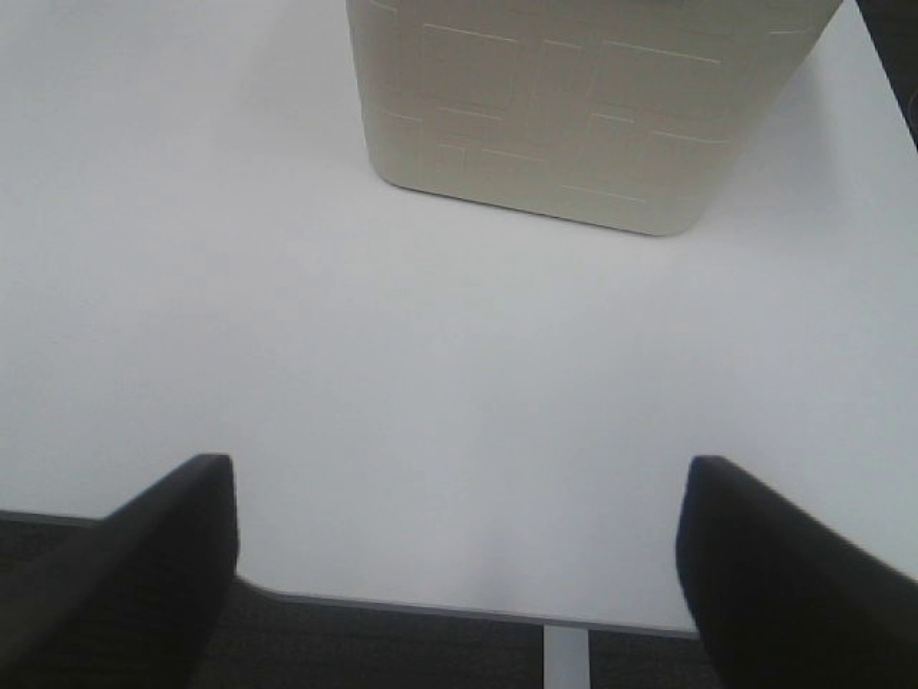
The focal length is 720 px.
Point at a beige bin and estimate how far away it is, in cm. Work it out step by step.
Location: (587, 101)
Opposite edges: (362, 118), (760, 118)
Size in pixels = 760 − 362 = 398 px
Physical size ≈ 18.0 cm
Distance = focal length × physical size ÷ size in pixels = 720 × 18.0 ÷ 398 = 32.6 cm
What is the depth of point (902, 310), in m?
0.371
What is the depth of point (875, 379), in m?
0.344
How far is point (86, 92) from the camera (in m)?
0.426
